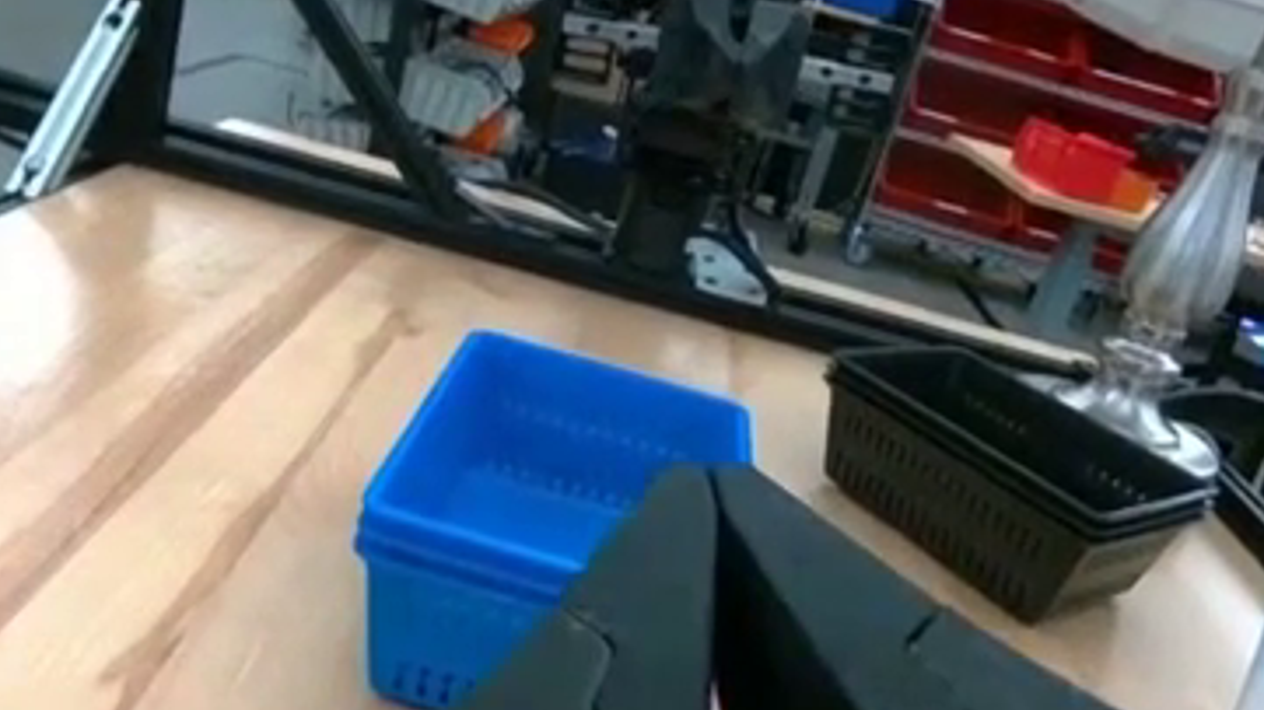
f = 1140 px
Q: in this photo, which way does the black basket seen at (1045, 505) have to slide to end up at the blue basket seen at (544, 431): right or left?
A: Left.
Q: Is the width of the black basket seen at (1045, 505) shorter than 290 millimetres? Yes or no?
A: Yes.
